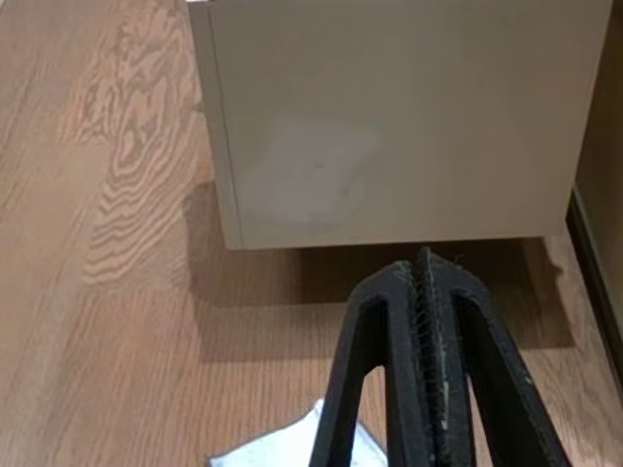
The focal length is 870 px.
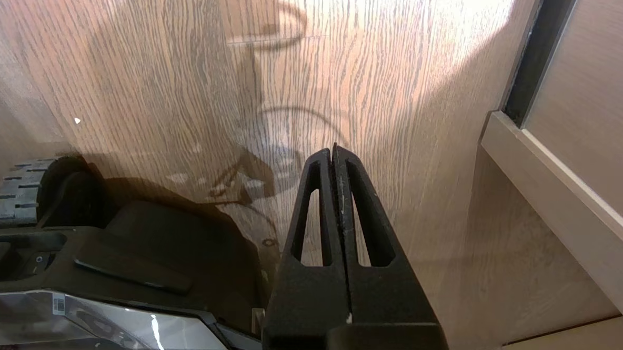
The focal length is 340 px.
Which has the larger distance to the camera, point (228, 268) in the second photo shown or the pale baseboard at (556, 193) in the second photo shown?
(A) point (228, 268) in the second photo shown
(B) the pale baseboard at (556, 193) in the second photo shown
(A)
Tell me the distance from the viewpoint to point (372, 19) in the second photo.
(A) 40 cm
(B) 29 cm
(A)
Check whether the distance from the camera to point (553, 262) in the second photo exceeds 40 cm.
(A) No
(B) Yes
(B)
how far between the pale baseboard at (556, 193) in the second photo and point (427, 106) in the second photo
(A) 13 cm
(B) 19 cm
(B)
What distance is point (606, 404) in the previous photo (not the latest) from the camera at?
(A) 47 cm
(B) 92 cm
(B)
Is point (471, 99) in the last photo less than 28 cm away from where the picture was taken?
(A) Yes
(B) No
(B)
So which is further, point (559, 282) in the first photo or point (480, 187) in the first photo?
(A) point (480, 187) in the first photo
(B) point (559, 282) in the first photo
(B)
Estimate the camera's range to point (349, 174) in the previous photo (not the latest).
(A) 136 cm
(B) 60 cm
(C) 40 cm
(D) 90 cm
(D)
